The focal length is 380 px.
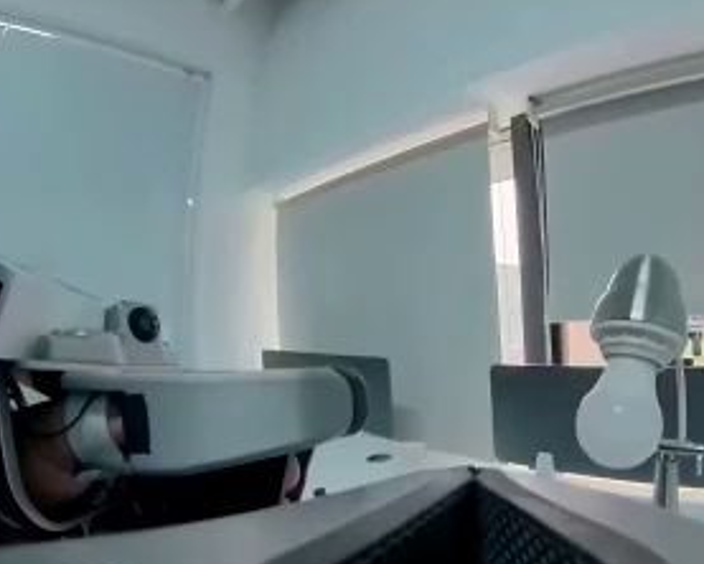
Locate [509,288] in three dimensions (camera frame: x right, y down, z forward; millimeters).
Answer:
(467, 19, 1086)

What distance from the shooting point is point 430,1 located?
1158 mm

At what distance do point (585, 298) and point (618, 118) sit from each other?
20.53 inches

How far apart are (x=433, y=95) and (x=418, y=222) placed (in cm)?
42.4

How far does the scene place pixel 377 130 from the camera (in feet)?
4.255

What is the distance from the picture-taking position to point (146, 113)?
5.861 feet

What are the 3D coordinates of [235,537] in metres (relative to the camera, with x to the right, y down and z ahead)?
(-0.027, 0.051, 0.073)

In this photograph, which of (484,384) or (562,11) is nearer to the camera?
(562,11)

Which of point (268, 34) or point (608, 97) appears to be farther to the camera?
point (268, 34)

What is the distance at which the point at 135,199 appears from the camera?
1762 millimetres

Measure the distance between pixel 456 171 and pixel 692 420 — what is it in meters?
0.986

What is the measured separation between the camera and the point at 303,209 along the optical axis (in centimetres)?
187.8

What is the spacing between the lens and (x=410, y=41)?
120.9 centimetres

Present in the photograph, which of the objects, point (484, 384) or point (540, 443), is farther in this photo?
point (484, 384)

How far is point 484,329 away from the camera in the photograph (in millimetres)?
1092

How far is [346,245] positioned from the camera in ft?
5.259

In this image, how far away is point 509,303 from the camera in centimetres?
108.1

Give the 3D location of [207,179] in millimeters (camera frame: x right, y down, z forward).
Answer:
(-729, -498, 1947)

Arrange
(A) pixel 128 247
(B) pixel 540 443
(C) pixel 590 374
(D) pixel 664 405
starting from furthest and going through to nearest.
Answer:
(A) pixel 128 247 → (B) pixel 540 443 → (C) pixel 590 374 → (D) pixel 664 405

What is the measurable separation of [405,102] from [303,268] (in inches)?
35.88

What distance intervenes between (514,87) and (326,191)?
3.168 feet

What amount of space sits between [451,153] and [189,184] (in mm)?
1302

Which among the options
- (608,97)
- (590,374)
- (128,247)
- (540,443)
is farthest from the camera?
(128,247)
